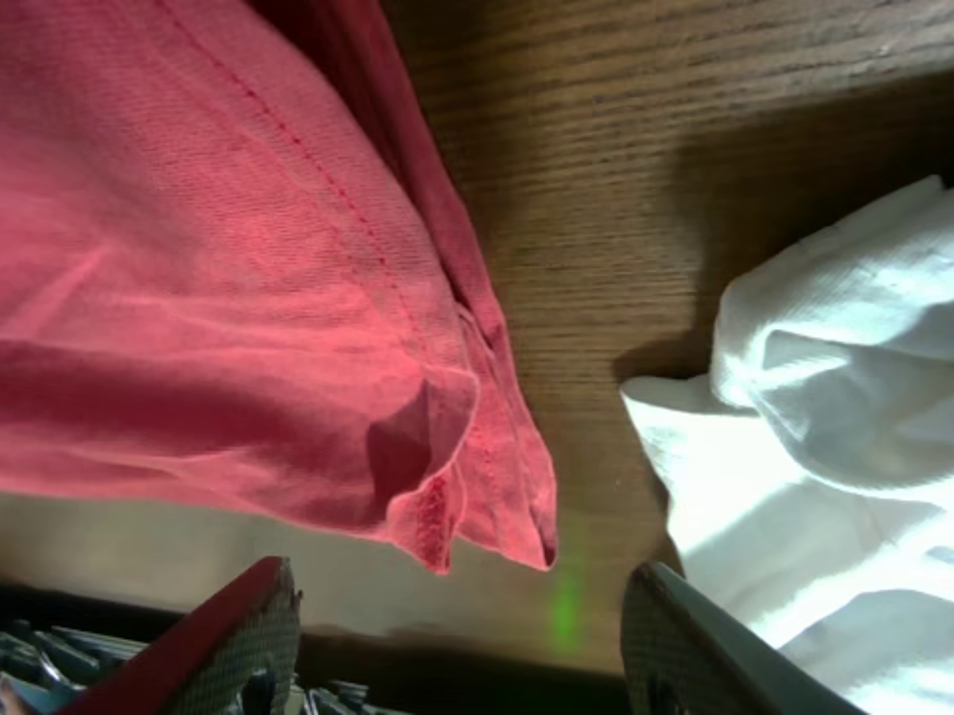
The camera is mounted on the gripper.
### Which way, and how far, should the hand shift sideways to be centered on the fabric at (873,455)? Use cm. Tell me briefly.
About 6.1 cm right, I think.

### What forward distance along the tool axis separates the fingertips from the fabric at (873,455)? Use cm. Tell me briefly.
0.8 cm along the approach axis.

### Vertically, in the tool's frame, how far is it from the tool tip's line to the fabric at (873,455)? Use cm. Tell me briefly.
About 1.9 cm up.

